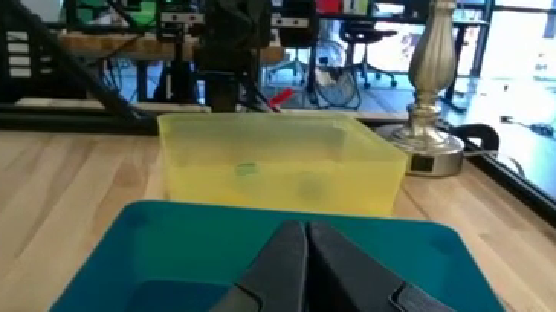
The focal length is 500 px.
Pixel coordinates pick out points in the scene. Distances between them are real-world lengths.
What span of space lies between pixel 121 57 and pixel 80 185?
1.290 meters

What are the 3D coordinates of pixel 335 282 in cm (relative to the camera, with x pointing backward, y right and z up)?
(-8.4, 1.0, -2.1)

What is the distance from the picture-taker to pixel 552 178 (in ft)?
9.988

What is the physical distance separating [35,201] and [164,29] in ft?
0.755

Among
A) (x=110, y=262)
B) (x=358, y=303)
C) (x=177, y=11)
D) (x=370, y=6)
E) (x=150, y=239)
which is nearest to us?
(x=358, y=303)

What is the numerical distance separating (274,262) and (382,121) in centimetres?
79.4

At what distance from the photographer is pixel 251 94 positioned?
29.03 inches

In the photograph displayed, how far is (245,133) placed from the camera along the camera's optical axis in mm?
660

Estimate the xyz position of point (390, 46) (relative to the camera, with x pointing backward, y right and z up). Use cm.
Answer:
(-405.2, 90.3, 88.2)

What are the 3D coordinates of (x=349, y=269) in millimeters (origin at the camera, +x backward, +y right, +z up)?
(-84, 12, -19)

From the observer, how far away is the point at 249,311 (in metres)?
0.067

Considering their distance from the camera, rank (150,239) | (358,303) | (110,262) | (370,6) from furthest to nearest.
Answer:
(370,6)
(150,239)
(110,262)
(358,303)

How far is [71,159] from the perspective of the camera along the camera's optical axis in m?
0.633

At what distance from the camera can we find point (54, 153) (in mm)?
647

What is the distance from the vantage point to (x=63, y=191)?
544 millimetres

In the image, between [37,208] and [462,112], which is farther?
[462,112]

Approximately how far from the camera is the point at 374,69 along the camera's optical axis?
13.365ft

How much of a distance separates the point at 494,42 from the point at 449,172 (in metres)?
3.998

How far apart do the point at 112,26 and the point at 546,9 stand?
3.681m

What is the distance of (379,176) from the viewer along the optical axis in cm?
51.6

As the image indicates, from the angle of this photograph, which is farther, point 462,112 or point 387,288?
point 462,112

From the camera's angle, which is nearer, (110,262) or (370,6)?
(110,262)

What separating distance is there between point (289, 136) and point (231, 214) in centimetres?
29.7
